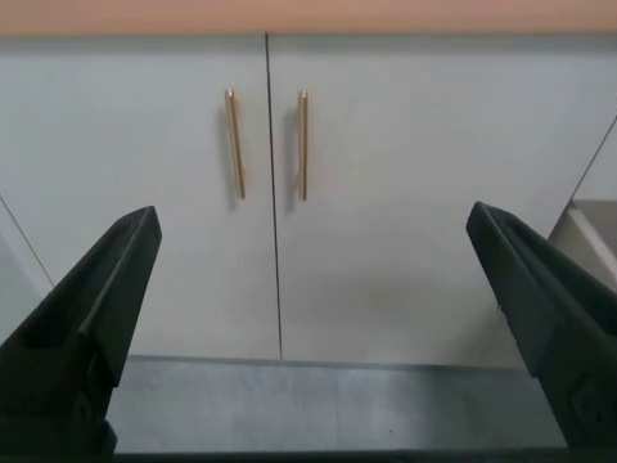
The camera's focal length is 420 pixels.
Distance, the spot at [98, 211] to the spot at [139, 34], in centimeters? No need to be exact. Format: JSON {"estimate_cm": 28}
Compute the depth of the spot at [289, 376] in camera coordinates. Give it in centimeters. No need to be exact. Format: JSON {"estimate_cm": 95}
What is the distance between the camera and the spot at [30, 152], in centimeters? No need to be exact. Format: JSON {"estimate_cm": 53}
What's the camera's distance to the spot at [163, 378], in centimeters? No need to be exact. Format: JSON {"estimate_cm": 93}
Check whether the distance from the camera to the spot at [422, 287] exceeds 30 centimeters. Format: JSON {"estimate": true}
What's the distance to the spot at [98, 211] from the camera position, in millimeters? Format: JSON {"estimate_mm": 594}
